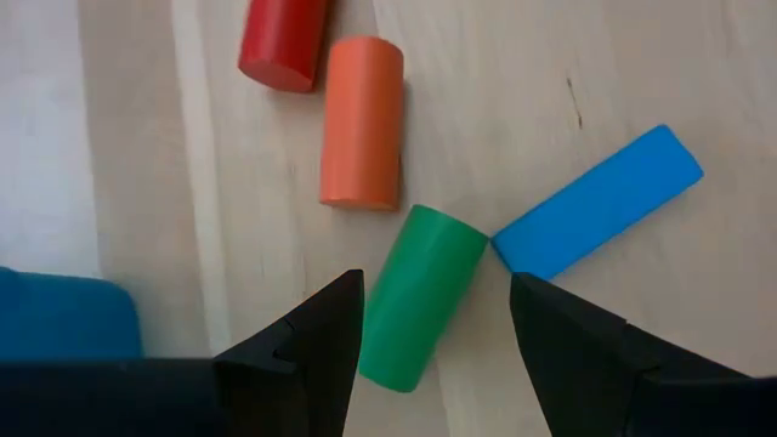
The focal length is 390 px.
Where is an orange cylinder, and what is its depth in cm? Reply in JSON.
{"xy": [362, 121], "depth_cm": 13.8}
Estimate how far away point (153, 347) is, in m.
0.169
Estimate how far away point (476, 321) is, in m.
0.155
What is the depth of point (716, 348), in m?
0.144
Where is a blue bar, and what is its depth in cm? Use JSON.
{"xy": [597, 199], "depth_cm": 13.7}
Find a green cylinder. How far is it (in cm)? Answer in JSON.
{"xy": [418, 298], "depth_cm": 13.2}
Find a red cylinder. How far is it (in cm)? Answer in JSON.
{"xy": [283, 44], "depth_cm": 14.6}
